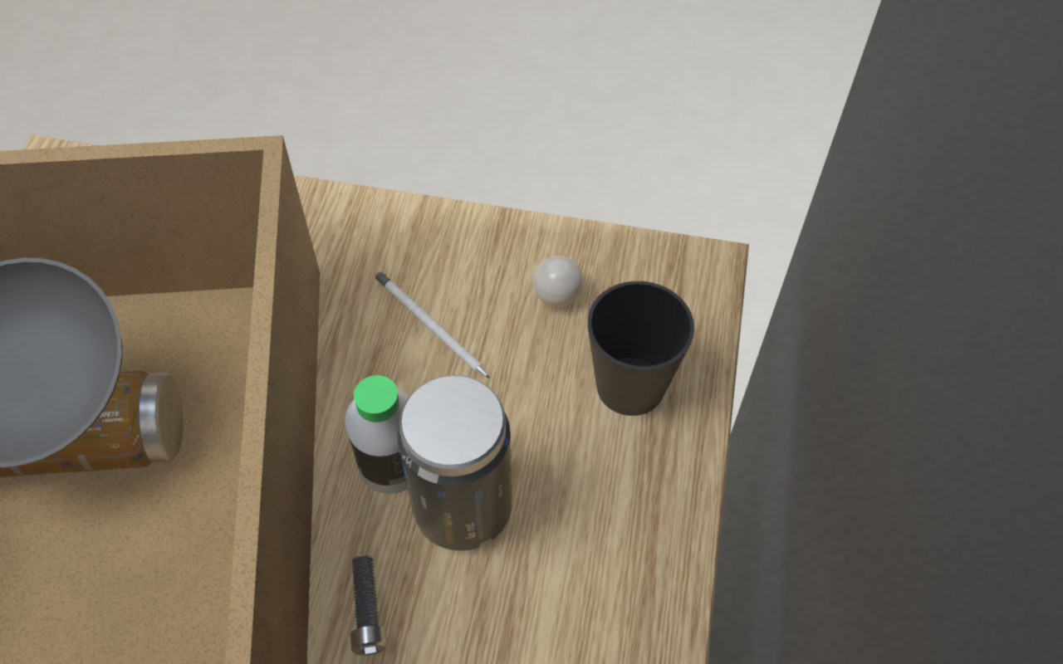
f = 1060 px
proximity winner the bolt at <366, 610> vs the pen at <431, 324>: bolt
sensor-to-bottle at <377, 433> distance (centimetres): 74
camera range to point <39, 584> (centimetres): 77
depth at the cup at <637, 339> (centimetres): 86
point <498, 490> camera distance (centimetres): 72
point <952, 442> camera depth (centimetres): 41
